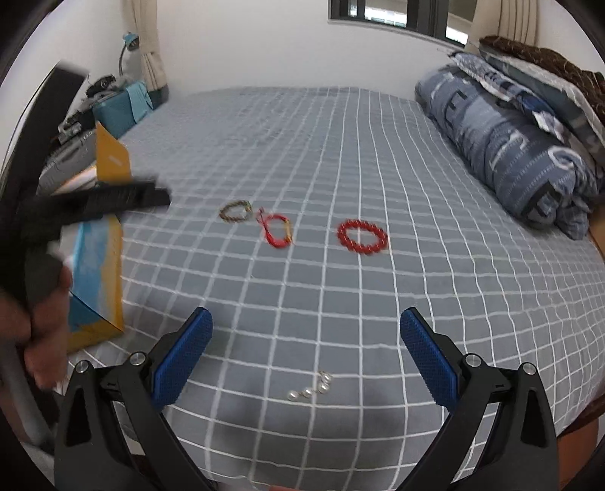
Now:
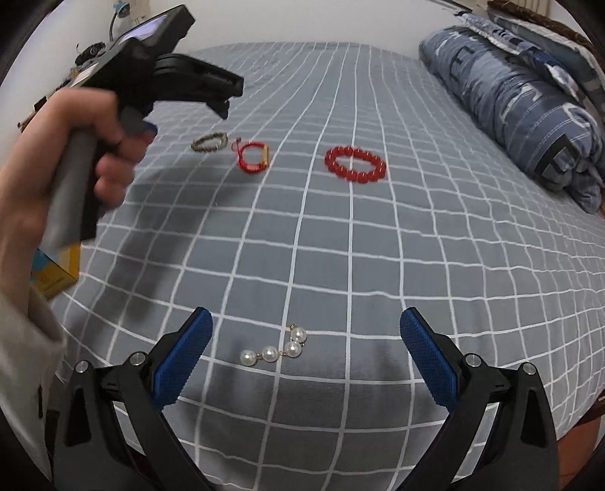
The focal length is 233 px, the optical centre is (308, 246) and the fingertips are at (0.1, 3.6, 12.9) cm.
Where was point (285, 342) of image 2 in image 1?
[318, 383]
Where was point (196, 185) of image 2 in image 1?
[232, 257]
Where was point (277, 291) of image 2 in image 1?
[309, 348]
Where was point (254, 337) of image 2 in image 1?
[295, 381]
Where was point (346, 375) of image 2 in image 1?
[360, 404]
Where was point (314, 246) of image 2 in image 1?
[334, 312]
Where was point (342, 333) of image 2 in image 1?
[357, 375]
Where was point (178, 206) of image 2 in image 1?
[218, 276]
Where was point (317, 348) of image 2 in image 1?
[340, 387]
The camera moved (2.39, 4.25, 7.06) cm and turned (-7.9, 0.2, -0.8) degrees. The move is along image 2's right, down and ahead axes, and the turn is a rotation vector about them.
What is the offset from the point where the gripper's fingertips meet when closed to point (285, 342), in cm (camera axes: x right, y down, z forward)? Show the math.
In image 1: (318, 383)
Lens distortion: large, but it mostly cancels out here
Without the rotation = (318, 383) rotated by (7.9, -0.2, 0.8) degrees = (315, 343)
Shift in x = 315 - 285 = 30 px
Pixels from centre = 315 - 308 = 7 px
Depth = (focal length * move right - pixels from centre * move ahead) / shift = (233 * 2.39 - 7 * 7.06) / 30 = (556.87 - 49.42) / 30 = 507.45 / 30 = 16.9 cm
Right of the camera ≈ -1.8 cm
Down from the camera ≈ 7.5 cm
Offset = (right, down, depth) - fingertips = (-1.8, 7.5, 16.9) - (0.1, 3.6, 12.9) = (-1.9, 3.9, 4.0) cm
Between the fingers? no
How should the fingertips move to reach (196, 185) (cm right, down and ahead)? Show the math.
In image 1: (232, 257)
Lens distortion: too large to triangulate
Depth by eye ≈ 25.2 cm
Right of the camera ≈ -13.5 cm
Down from the camera ≈ -7.4 cm
Offset = (right, down, depth) - fingertips = (-13.5, -7.4, 25.2) - (0.1, 3.6, 12.9) = (-13.6, -11.0, 12.3) cm
Between the fingers? no
